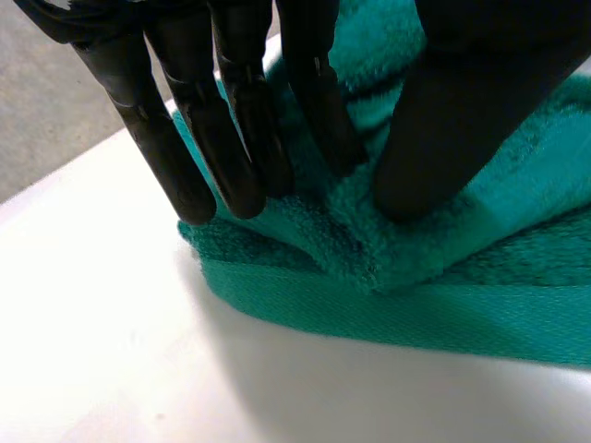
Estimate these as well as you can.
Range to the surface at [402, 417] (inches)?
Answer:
~6.5in
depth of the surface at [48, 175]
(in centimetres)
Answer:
~55.9cm
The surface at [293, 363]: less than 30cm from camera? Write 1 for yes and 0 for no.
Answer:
1
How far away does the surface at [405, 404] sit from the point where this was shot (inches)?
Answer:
~6.6in
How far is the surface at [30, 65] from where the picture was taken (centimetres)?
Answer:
~50.9cm
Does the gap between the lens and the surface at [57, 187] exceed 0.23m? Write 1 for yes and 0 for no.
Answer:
1
